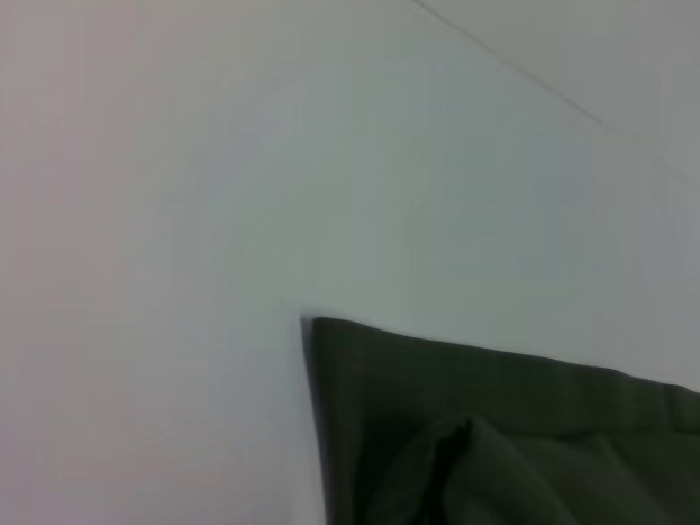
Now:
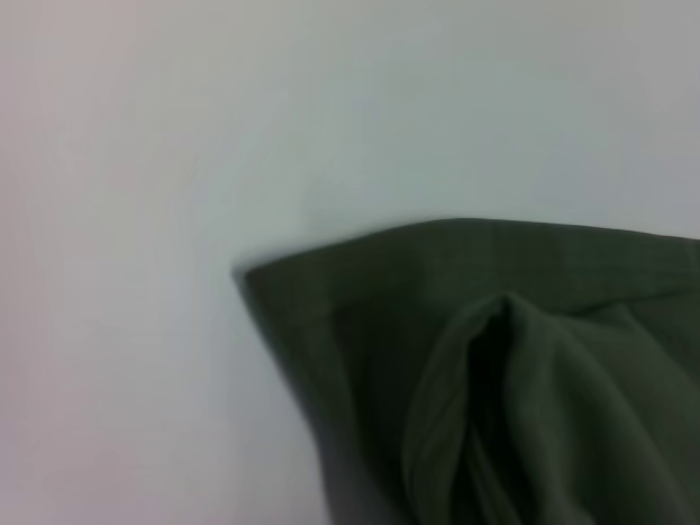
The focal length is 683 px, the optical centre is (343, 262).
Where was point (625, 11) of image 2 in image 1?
[606, 181]
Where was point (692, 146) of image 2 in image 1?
[658, 299]
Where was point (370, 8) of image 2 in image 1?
[407, 170]
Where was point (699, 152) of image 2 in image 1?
[663, 304]
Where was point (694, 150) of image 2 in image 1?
[660, 302]
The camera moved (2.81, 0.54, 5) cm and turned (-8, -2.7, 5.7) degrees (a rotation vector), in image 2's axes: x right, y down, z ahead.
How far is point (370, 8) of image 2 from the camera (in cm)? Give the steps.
Match in image 1: (407, 170)
Lens distortion: small
Corrected for the turn = (407, 170) rotated by (8, 2.7, -5.7) degrees = (427, 62)
Shift in x = 427 - 370 = 57 px
Pixels from centre = 427 - 343 = 84 px
Depth = (focal length * move right - pixels from centre * move ahead) / shift = (683 * 2.81 - 84 * 5) / 57 = (1919.23 - 420) / 57 = 1499.23 / 57 = 26.3 cm
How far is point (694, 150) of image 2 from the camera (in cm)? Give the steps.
Match in image 1: (660, 302)
Lens distortion: small
Corrected for the turn = (660, 302) rotated by (8, 2.7, -5.7) degrees = (699, 172)
Shift in y = 172 - 150 = 22 px
Pixels from centre = 172 - 262 = -90 px
Depth = (focal length * move down - pixels from centre * move ahead) / shift = (683 * 0.54 - (-90) * 5) / 22 = (368.82 - (-450)) / 22 = 818.82 / 22 = 37.2 cm
